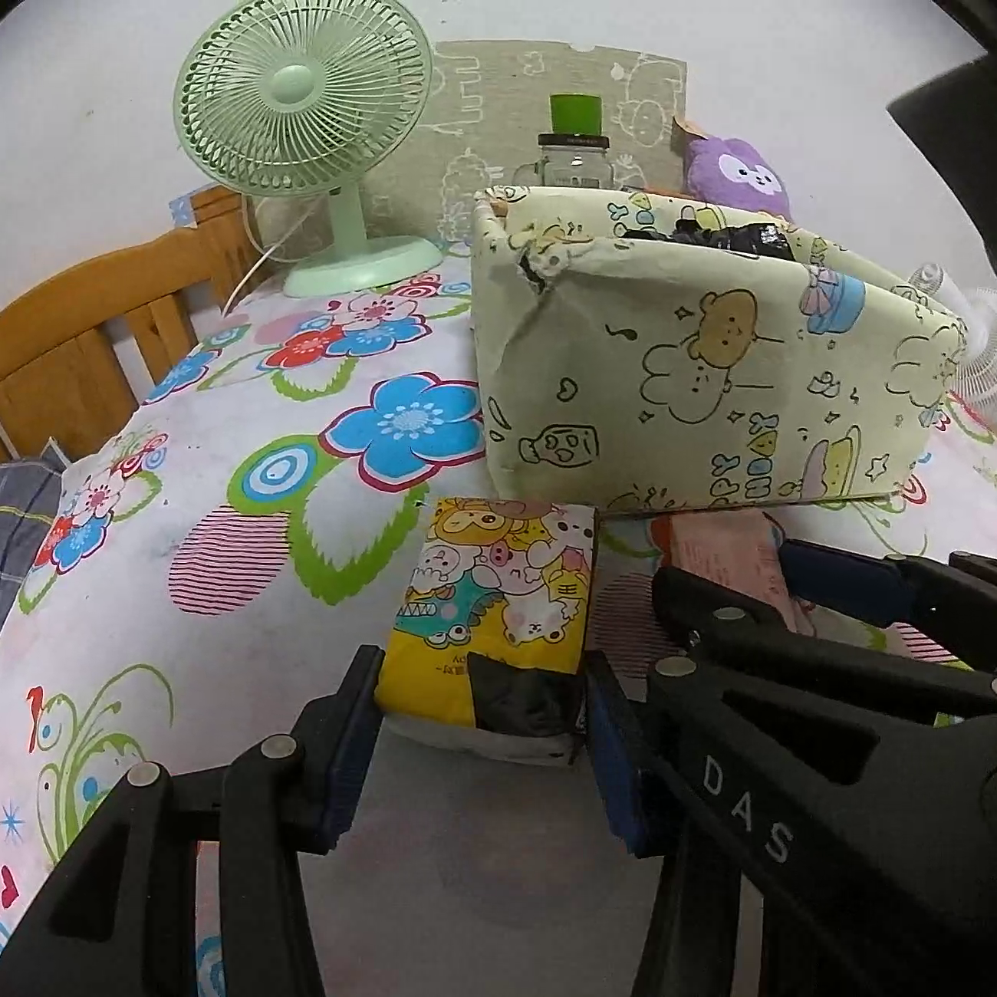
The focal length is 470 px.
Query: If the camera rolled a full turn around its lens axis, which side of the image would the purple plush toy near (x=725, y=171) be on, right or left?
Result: right
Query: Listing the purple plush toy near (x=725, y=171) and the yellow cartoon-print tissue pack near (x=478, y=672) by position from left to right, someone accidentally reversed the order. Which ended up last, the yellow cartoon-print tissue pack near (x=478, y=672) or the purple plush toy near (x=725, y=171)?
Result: the yellow cartoon-print tissue pack
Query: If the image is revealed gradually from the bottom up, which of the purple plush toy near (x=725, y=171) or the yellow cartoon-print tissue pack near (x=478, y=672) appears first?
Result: the yellow cartoon-print tissue pack
